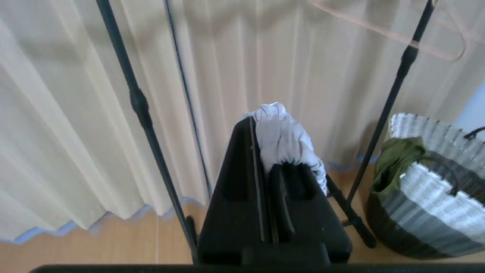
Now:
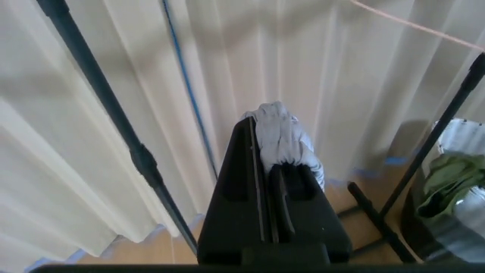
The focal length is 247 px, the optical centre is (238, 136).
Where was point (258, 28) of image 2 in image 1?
[238, 19]
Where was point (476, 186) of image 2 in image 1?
[415, 162]
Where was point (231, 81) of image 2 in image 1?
[216, 65]
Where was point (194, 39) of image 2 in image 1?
[186, 22]
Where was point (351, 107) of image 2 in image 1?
[320, 99]
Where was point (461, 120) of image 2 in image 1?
[413, 116]
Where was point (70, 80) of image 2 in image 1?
[83, 51]
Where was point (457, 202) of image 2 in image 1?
[400, 176]
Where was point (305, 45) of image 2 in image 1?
[278, 38]
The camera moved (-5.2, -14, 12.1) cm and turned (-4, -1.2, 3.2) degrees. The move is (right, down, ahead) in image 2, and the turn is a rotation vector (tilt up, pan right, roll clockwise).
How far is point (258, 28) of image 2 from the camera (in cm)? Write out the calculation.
Match in image 1: (238, 19)
Lens distortion: small
Corrected for the turn = (238, 19) rotated by (4, 1.2, -3.2) degrees = (236, -3)
Parallax in y = -3 - 28 = -31 px
Pixels from centre = -3 - 136 = -139 px
Depth = (focal length · move down - pixels from centre · move ahead) / parallax = (247 · (-14) - (-139) · 12.1) / (-31) = (-3458 - (-1681.9)) / (-31) = -1776.1 / (-31) = 57.3 cm
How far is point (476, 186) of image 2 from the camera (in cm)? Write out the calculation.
Match in image 1: (415, 162)
Lens distortion: small
Corrected for the turn = (415, 162) rotated by (4, 1.2, -3.2) degrees = (423, 135)
Parallax in x = 423 - 476 = -53 px
Pixels from centre = 423 - 238 = 185 px
Depth = (focal length · move right - pixels from centre · move ahead) / parallax = (247 · (-5.2) - 185 · 12.1) / (-53) = (-1284.4 - 2238.5) / (-53) = -3522.9 / (-53) = 66.5 cm
